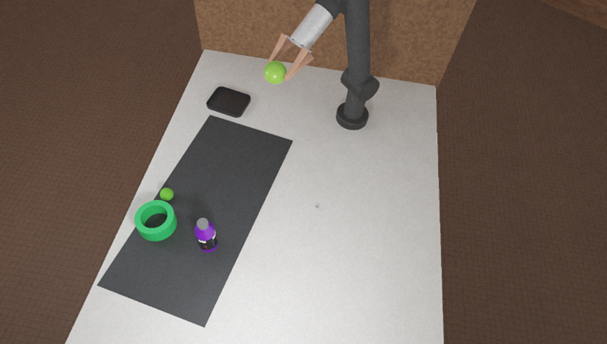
Tell me the distance from the viewpoint to the tray at (228, 102). A rough figure will do.
1.5 m.
Please give distance of the ball at (166, 194) from the tray at (228, 102). A rough figure will do.
0.5 m.
Pick the farther one: pixel (341, 119) or the ball at (166, 194).
Pixel (341, 119).
Tell me: the bottle at (206, 235) or pixel (372, 85), which is nearer the camera?
The bottle at (206, 235).
Does the camera see pixel (241, 113) at a greater distance than pixel (163, 297)? Yes or no?
Yes.
